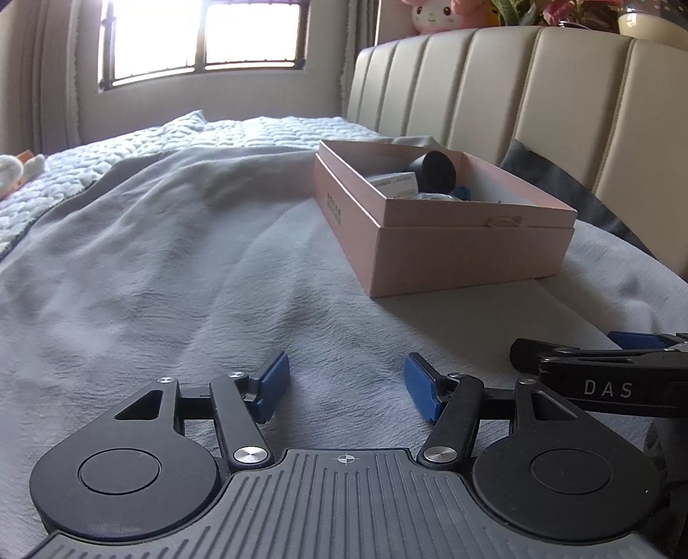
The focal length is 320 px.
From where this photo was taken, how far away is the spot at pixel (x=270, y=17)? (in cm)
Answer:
151.0 cm
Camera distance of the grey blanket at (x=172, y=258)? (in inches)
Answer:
8.9 in
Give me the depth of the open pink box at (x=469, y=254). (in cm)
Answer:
21.3 cm
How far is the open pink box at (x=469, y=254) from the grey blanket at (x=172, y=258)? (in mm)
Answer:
223 mm
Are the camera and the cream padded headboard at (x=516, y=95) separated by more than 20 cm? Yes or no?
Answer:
Yes
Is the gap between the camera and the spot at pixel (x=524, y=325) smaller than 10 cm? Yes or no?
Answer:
No
